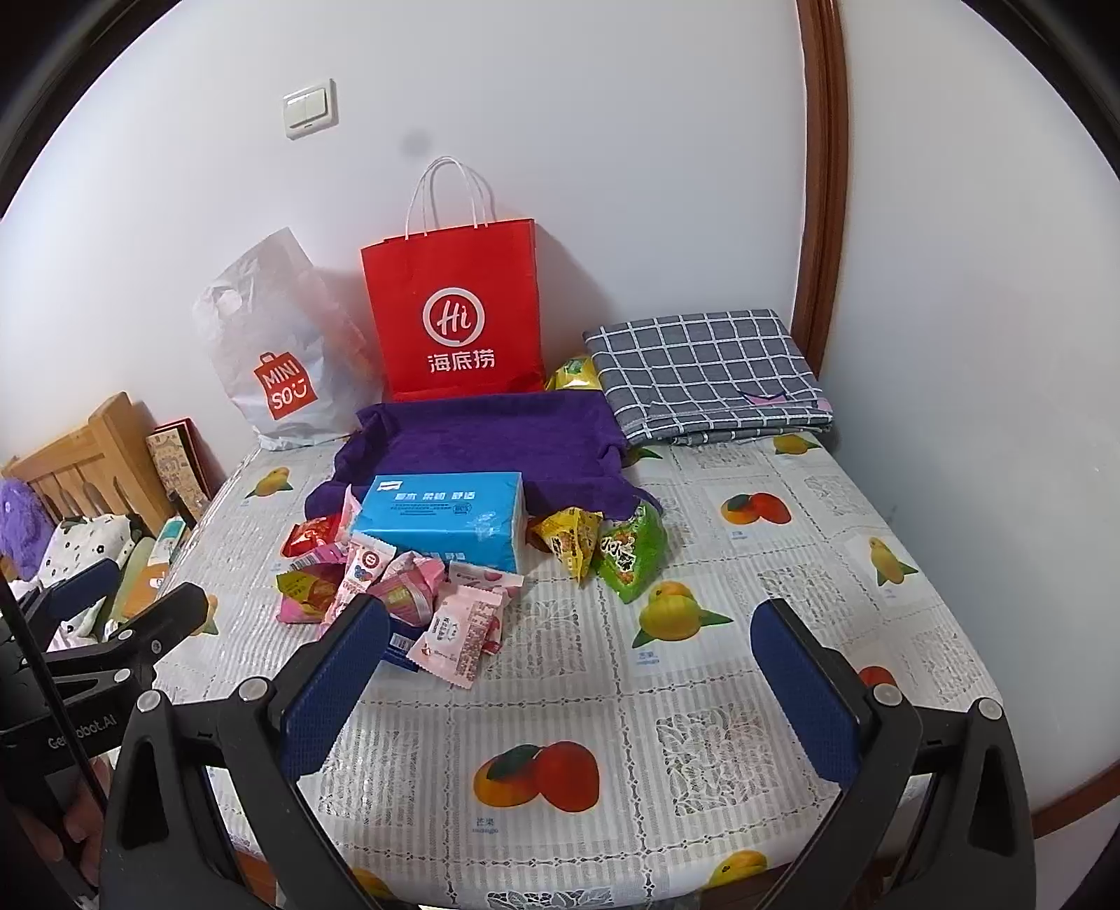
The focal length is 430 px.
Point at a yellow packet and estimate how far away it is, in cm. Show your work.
Pixel: (569, 532)
Edges: (556, 554), (602, 515)
Apparent size = √((602 - 556)² + (554 - 515)²) = 60 px
Actual size ≈ 5.5 cm
Depth = focal length · actual size / apparent size = 430 · 5.5 / 60 = 39.4 cm
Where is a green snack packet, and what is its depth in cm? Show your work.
Pixel: (628, 554)
Edges: (603, 579), (662, 525)
Apparent size = √((662 - 603)² + (579 - 525)²) = 80 px
Actual size ≈ 7.1 cm
Depth = focal length · actual size / apparent size = 430 · 7.1 / 80 = 38.2 cm
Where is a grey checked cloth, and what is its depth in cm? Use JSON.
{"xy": [729, 374], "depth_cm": 61.3}
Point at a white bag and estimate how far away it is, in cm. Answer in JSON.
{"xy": [285, 352], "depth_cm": 48.6}
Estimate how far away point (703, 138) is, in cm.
48.3
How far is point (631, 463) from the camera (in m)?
0.52
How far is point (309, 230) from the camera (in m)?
0.51
